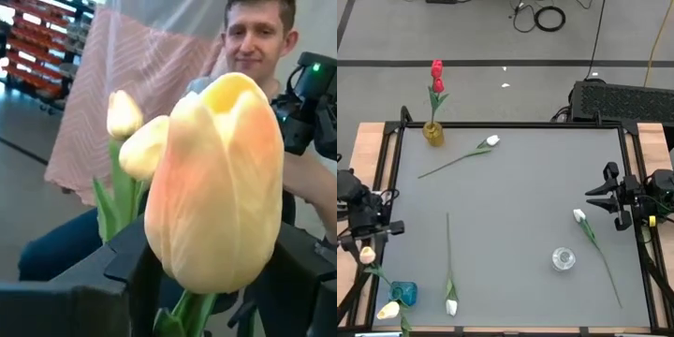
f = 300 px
- how much distance between gripper fingers and the cream-yellow tulip at (214, 182)
Tell me briefly.
- Looks like 4.3 centimetres.
